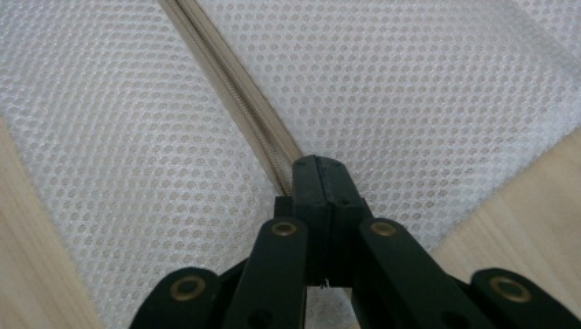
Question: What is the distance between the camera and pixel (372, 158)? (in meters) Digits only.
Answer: 0.097

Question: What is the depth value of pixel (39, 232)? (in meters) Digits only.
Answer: 0.109

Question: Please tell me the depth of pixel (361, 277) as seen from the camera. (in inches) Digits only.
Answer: 2.7

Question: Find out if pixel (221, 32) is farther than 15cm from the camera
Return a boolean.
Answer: false

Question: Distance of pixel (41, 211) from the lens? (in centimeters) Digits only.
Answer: 11.0

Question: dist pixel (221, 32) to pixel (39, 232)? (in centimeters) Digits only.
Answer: 10.3

